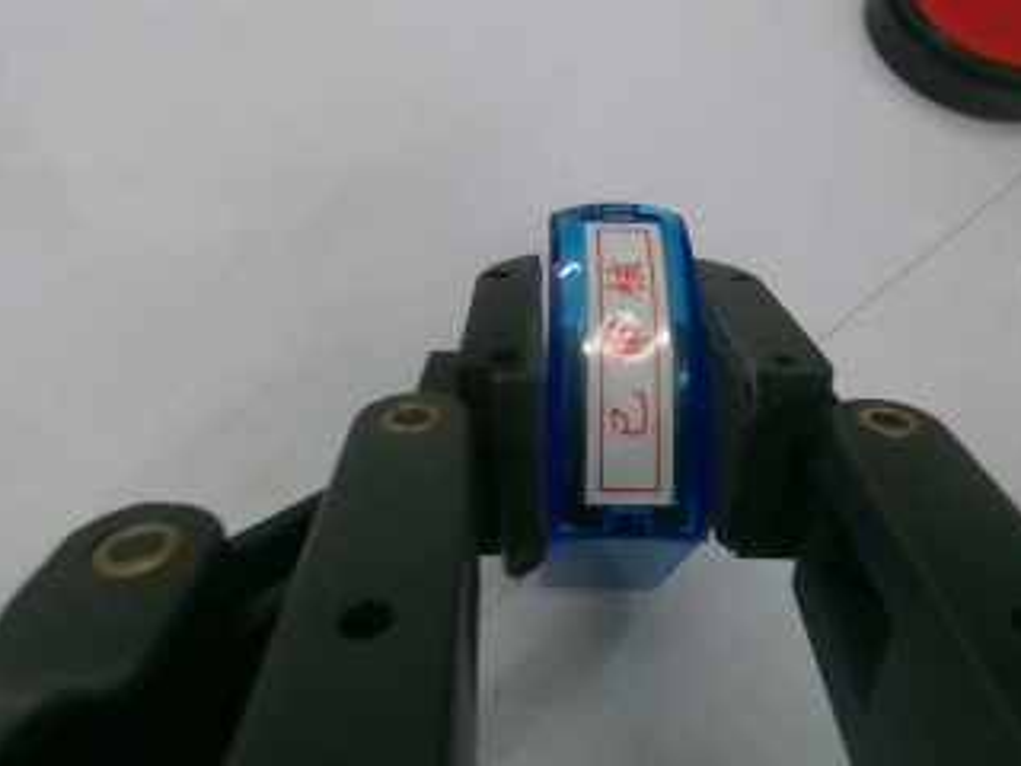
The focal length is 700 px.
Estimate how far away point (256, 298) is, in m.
0.157
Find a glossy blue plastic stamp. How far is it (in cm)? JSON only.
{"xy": [626, 410], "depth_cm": 9.6}
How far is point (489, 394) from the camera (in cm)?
8.6
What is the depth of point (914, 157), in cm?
18.0
